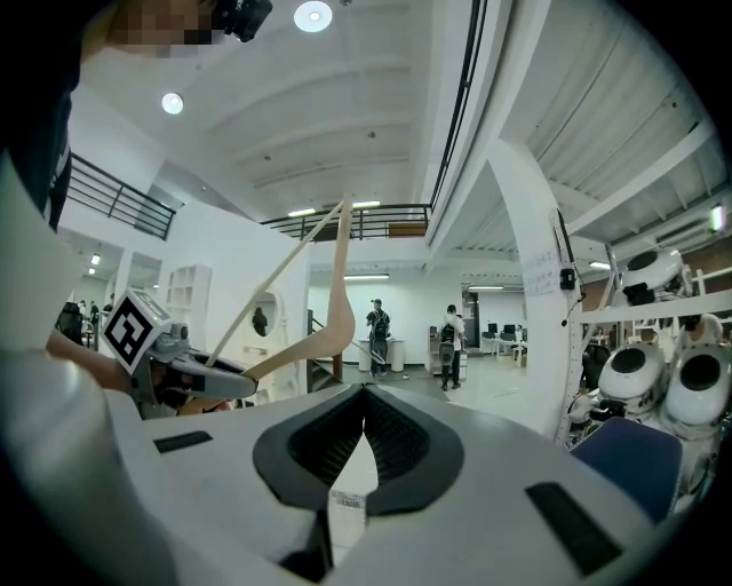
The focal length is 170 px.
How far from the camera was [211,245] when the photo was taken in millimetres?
2106

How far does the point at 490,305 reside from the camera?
4.70 meters

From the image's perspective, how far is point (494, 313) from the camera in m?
4.64

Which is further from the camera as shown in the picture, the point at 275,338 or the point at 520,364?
the point at 520,364

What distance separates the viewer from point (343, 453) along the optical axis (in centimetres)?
7.8

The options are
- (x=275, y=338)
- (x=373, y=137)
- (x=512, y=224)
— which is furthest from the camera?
(x=373, y=137)

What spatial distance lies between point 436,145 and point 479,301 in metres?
4.38

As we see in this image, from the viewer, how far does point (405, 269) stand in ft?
14.64

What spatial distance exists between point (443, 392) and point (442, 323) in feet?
6.35

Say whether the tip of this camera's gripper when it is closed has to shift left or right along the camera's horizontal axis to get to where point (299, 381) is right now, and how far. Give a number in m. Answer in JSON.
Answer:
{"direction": "left", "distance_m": 0.756}

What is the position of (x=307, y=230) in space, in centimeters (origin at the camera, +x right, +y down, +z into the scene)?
(-144.9, -156.0, 389.5)

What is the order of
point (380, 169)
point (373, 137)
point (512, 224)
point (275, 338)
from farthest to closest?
point (380, 169) > point (373, 137) > point (275, 338) > point (512, 224)

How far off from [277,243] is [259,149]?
422.4cm

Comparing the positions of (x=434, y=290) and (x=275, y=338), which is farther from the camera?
(x=434, y=290)

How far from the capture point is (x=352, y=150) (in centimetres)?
395.5

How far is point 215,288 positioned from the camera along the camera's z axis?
6.549 ft

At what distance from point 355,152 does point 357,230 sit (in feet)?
8.60

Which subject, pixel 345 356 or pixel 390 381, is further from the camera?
pixel 345 356

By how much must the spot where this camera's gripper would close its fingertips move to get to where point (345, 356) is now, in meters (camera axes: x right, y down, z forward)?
(-0.544, 1.543, 4.223)

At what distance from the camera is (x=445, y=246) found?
264.3 centimetres

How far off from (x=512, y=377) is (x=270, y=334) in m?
5.08

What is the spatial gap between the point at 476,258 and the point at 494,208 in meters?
1.45

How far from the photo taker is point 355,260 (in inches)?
135.13

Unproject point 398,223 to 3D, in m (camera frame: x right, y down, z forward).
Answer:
(0.683, -1.554, 3.556)

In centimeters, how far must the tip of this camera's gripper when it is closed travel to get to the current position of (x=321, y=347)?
14.4

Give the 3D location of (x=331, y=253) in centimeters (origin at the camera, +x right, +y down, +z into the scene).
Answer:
(-78.1, -90.5, 363.4)

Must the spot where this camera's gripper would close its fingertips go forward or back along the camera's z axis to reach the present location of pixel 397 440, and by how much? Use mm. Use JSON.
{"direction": "back", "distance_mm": 35}
